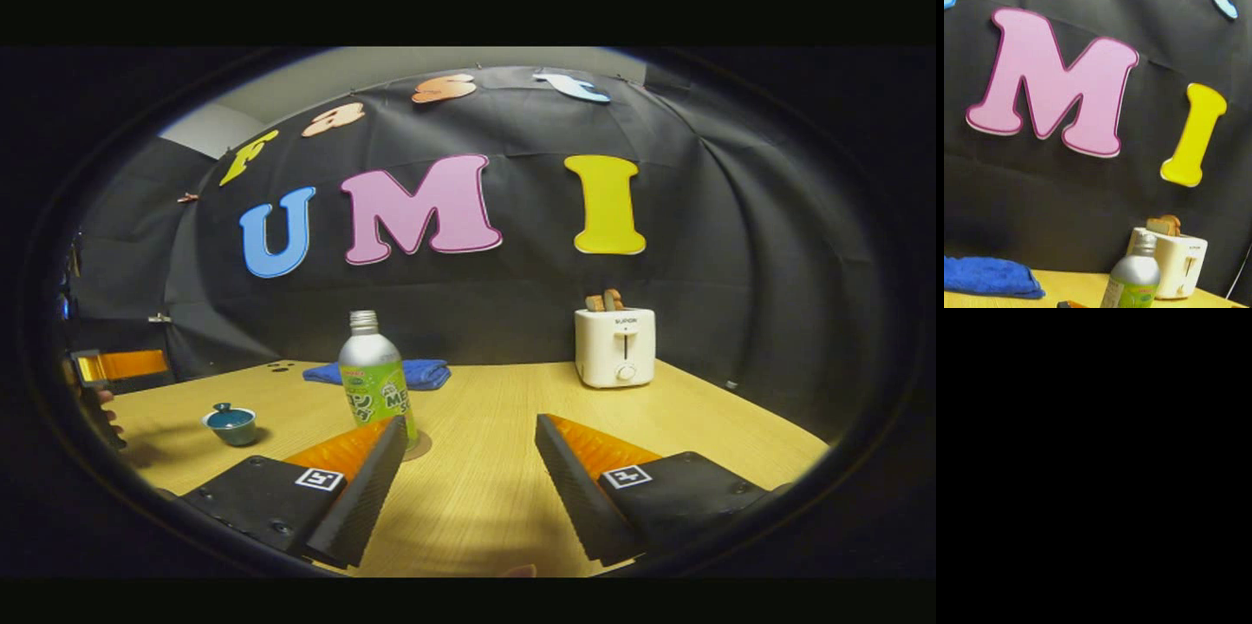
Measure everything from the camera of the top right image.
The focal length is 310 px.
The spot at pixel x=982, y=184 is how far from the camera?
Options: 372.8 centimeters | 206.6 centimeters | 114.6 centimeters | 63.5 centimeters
63.5 centimeters
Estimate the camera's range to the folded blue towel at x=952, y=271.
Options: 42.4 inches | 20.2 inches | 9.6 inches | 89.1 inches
20.2 inches
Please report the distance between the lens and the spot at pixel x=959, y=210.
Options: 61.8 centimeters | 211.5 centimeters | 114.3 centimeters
61.8 centimeters
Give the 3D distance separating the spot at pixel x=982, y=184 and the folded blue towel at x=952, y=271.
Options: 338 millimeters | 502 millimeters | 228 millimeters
228 millimeters
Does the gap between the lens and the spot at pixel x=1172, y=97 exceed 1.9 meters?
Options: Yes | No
No
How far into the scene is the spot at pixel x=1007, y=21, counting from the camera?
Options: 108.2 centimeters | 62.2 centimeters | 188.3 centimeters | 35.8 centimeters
62.2 centimeters
